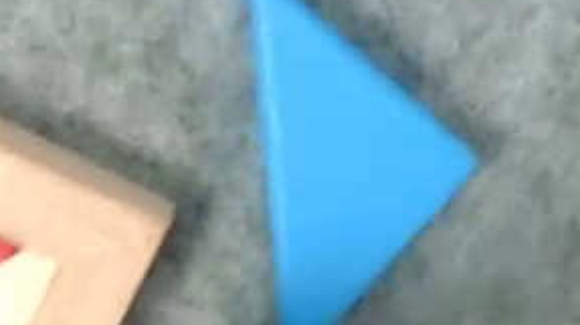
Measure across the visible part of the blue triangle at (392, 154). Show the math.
Physical size ≈ 2.4 cm
Endpoints: (265, 165), (469, 148)
Size in the image = √((469 - 265)² + (165 - 148)²) = 205 px
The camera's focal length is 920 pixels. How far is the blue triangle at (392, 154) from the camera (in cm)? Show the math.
Distance = focal length · physical size / size in the image = 920 · 2.4 / 205 = 10.8 cm
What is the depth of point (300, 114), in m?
0.104
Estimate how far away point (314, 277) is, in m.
0.111
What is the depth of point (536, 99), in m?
0.112
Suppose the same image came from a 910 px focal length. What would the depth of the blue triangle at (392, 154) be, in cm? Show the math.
Distance = focal length · physical size / size in the image = 910 · 2.4 / 205 = 10.7 cm
